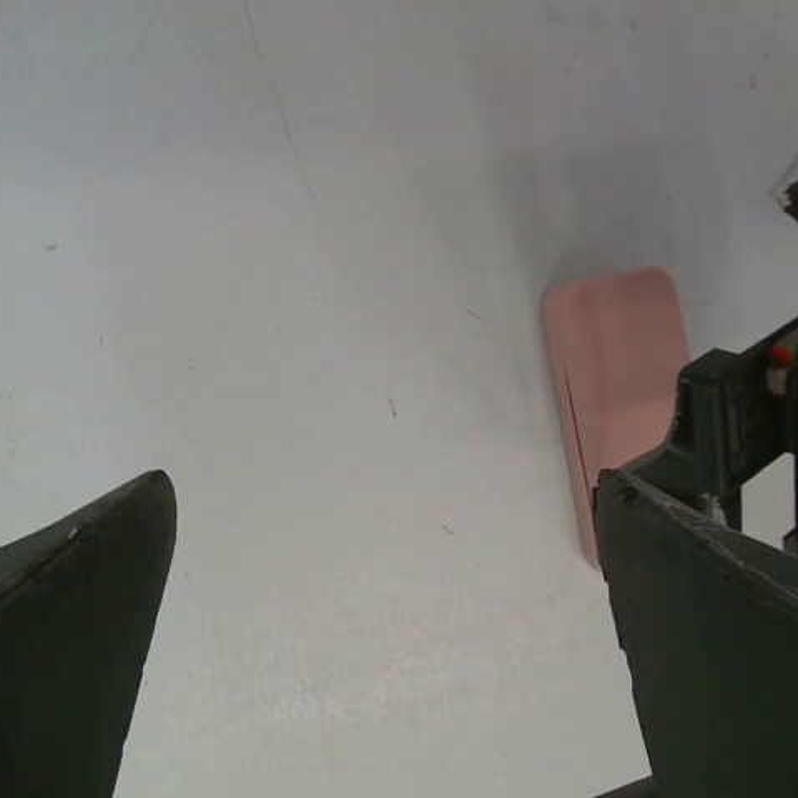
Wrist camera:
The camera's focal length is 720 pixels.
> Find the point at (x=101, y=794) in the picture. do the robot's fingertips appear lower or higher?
higher
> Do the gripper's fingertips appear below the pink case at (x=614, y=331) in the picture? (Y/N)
Y
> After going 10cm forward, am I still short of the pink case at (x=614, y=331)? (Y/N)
Y
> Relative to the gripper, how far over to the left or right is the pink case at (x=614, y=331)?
11.8cm to the right
